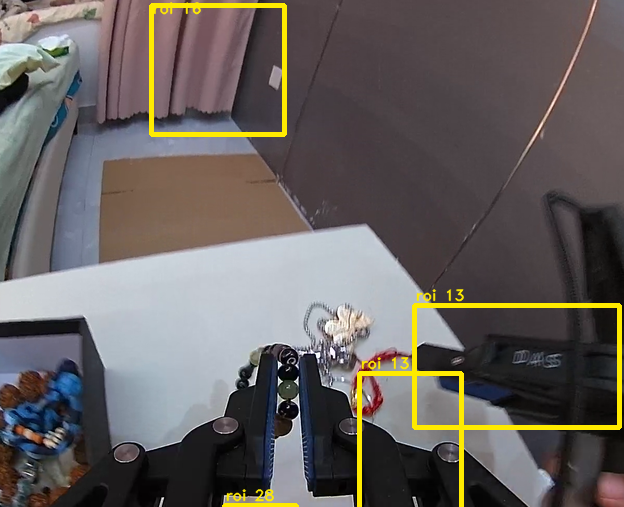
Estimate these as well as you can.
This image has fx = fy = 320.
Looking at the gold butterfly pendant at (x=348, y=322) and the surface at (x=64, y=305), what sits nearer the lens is the surface at (x=64, y=305).
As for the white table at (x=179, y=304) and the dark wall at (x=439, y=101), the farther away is the dark wall.
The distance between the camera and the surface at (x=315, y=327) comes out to 10 in.
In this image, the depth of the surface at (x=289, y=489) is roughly 6 in.
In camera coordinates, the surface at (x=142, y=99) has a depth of 48 in.
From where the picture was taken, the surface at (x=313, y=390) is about 3 in away.
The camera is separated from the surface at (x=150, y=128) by 52 in.
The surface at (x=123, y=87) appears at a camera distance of 44 in.
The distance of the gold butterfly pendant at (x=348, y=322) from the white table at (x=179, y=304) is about 5 in.
